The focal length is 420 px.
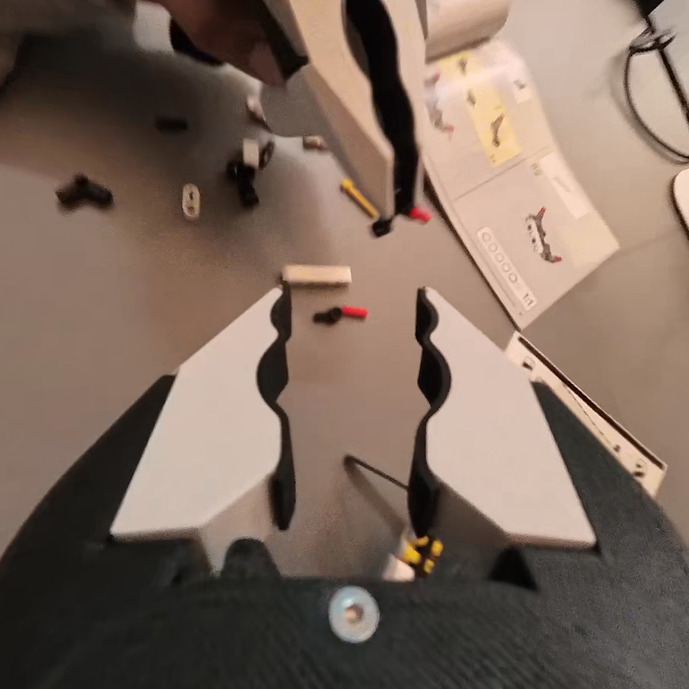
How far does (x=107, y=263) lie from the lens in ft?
0.670

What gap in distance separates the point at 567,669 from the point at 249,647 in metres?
0.035

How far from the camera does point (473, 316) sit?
0.265 m

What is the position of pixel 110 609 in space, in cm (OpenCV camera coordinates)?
(-3.0, 3.4, 5.6)

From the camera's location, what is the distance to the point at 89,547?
63 millimetres

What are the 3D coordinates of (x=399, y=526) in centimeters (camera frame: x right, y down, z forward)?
(3.0, 9.6, 22.6)

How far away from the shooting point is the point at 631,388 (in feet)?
0.965

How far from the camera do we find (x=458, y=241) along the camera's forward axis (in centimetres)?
27.1

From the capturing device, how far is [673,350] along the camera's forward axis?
315 millimetres

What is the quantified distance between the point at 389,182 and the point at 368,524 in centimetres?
16.8

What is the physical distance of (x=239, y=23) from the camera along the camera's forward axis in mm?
144

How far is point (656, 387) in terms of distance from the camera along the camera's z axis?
302 millimetres

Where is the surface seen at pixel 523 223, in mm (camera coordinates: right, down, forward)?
(128, -87, 288)

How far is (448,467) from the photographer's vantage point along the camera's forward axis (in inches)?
2.86
